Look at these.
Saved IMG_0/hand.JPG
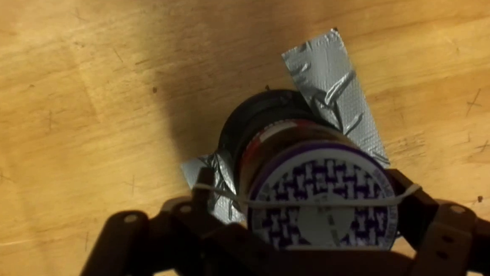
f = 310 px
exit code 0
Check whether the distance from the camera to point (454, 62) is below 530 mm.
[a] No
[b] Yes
b
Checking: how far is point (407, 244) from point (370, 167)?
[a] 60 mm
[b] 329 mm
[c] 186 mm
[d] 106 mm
c
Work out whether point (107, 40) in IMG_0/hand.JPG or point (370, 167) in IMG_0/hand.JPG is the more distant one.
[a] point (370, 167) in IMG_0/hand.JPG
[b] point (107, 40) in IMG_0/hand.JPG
b
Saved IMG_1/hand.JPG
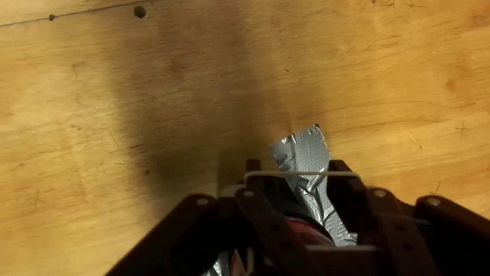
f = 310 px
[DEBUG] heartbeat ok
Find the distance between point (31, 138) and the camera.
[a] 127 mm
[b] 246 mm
b
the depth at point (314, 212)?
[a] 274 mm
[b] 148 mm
a
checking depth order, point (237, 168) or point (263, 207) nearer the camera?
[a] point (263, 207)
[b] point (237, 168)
a
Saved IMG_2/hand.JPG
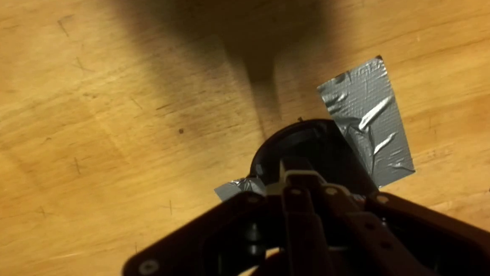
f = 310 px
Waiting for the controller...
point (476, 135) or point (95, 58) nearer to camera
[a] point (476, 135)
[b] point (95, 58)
b
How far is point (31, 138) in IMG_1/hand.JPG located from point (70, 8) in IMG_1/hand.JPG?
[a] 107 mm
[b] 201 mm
a
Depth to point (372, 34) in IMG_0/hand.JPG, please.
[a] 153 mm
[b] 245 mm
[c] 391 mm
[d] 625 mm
b
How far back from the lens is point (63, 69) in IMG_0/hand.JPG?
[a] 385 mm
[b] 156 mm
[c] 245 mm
c
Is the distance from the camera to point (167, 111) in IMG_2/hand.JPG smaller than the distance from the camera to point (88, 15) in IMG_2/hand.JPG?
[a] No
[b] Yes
a
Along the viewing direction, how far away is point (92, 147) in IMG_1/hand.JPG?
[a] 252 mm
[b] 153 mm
a
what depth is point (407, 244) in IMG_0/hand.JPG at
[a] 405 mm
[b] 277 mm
b
